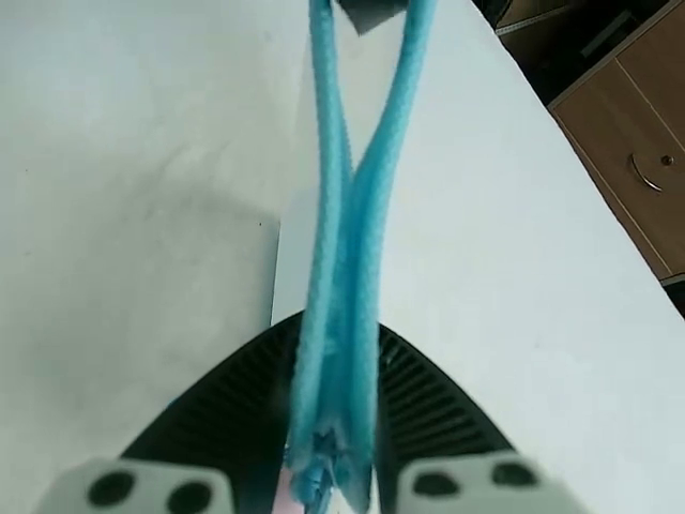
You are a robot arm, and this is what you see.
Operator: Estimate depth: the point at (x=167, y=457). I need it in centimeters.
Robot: Roughly 8.2 cm.
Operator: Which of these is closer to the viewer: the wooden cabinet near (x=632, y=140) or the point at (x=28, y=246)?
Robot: The point at (x=28, y=246).
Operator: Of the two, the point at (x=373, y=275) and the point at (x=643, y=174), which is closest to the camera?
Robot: The point at (x=373, y=275).
